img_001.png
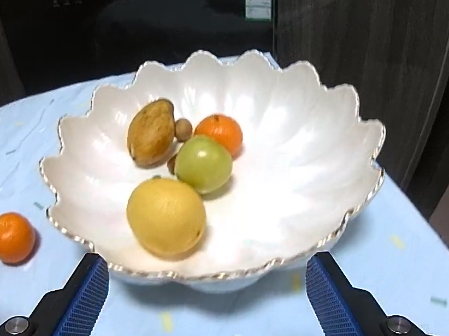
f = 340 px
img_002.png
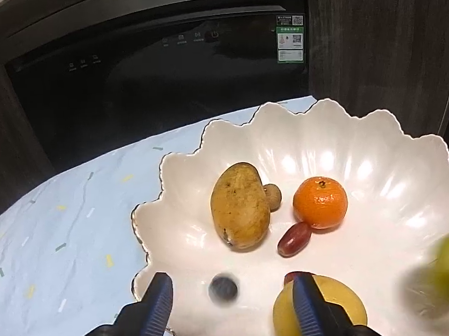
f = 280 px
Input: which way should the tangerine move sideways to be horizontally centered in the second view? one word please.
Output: left
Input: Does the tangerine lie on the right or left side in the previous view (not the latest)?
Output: left
